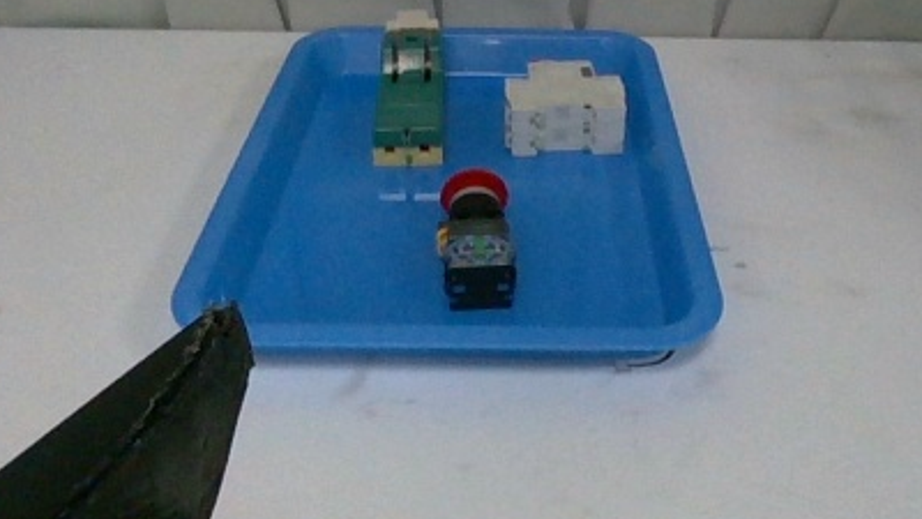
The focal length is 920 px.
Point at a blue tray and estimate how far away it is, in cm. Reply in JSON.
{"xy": [316, 238], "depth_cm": 52.7}
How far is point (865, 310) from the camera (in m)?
0.48
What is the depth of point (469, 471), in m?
0.40
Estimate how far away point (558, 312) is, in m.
0.48
